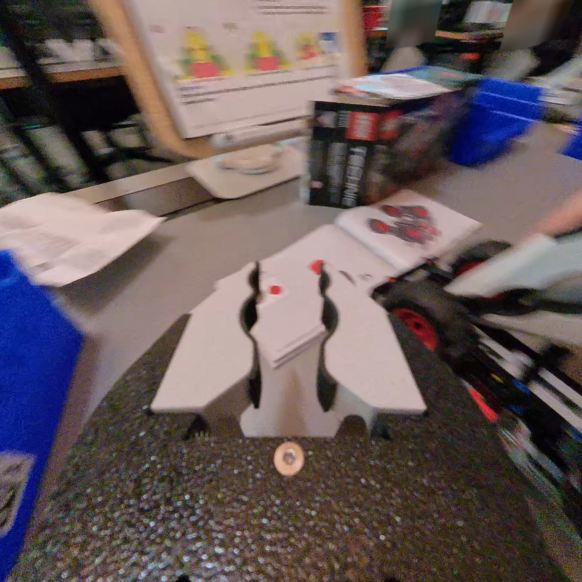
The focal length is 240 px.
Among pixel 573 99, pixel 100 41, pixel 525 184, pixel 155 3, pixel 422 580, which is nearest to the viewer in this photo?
pixel 422 580

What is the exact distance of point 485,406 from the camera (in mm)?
163

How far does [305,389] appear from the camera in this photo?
0.220 m

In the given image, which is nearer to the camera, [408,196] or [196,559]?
[196,559]

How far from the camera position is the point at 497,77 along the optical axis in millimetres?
2892

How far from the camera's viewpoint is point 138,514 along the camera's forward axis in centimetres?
4.3

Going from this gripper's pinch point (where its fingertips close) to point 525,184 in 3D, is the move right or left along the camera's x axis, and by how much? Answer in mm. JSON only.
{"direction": "right", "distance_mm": 443}

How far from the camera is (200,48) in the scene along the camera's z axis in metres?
0.287

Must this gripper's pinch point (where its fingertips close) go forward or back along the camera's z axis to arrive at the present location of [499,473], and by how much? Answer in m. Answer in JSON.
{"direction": "back", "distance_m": 0.101}

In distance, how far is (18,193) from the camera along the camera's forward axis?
1405 millimetres

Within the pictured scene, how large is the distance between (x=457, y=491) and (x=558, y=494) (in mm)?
171

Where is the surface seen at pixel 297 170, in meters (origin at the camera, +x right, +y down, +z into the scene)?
(0.013, -0.237, 0.480)

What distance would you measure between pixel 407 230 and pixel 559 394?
0.265 metres

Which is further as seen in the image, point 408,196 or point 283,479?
point 408,196

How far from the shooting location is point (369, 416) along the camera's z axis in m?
0.065

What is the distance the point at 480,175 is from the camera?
48.0 cm

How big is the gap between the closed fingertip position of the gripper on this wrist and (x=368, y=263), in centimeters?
18.9

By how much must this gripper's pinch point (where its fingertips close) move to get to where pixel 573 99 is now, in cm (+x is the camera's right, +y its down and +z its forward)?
(102.1, -67.6, 72.8)

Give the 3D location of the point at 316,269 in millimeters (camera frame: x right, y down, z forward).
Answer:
(32, -28, 310)

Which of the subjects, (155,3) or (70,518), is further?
(155,3)

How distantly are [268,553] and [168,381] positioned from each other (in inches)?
1.83

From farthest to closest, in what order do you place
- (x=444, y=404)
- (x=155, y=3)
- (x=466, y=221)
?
(x=466, y=221), (x=155, y=3), (x=444, y=404)

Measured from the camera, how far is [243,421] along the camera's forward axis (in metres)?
0.203

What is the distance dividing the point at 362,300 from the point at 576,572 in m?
0.231

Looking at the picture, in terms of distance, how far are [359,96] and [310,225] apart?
172 millimetres

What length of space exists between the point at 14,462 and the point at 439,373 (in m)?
0.256

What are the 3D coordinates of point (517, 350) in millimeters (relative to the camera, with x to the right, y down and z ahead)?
(155, 41, 167)
